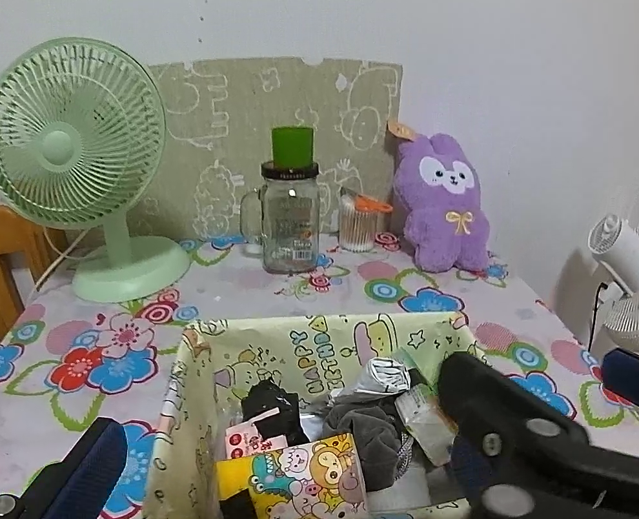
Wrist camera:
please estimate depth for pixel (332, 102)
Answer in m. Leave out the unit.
0.582

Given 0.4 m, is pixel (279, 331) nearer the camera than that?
yep

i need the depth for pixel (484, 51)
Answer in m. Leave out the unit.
0.571

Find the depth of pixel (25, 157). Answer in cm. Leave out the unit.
31.7

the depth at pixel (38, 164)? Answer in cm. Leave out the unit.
32.2

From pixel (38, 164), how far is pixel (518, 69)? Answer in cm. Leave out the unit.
73.2

